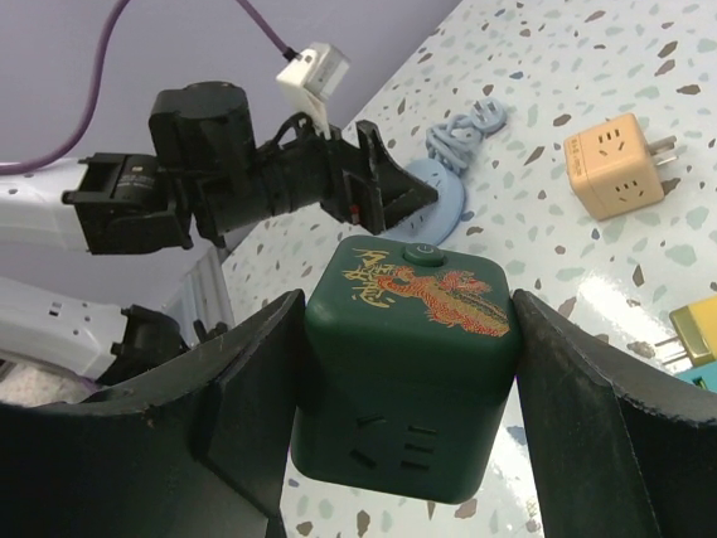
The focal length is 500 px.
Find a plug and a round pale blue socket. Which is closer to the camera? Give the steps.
Plug: pixel (611, 163), depth ~ 36.5 cm
Round pale blue socket: pixel (432, 223), depth ~ 50.1 cm
Compare the depths: 36.5 < 50.1
Answer: plug
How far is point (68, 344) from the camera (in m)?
0.479
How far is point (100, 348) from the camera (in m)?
0.492
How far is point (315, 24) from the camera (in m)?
0.724
